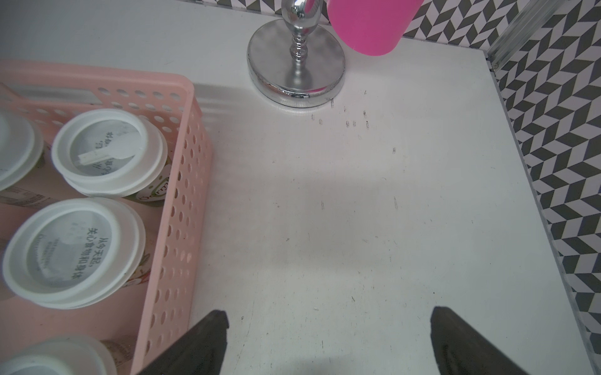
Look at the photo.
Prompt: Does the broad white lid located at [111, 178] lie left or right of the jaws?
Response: The broad white lid located at [111, 178] lies to the gripper's left.

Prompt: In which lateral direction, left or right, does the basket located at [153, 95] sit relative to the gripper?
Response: Measured against the claw, the basket located at [153, 95] lies left.

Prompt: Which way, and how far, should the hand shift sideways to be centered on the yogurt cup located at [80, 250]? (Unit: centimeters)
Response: The lateral offset of the yogurt cup located at [80, 250] from the gripper fingertips is 17.5 centimeters left.

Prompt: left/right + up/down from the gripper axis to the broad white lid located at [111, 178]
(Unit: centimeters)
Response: The sideways and vertical offset from the gripper's axis to the broad white lid located at [111, 178] is 16.0 centimeters left and 2.7 centimeters up.

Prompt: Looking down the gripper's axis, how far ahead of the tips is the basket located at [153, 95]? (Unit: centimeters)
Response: The axial distance from the jaws to the basket located at [153, 95] is 15.0 centimeters.

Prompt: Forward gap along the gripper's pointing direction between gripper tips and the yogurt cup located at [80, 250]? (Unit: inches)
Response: Depth-wise, along the approach, the yogurt cup located at [80, 250] lies in front of the fingers by 2.2 inches.

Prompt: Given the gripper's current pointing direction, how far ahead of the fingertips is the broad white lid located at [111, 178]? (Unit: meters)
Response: Counting only the direction the gripper points, the broad white lid located at [111, 178] is ahead of the jaw tips by 0.085 meters.

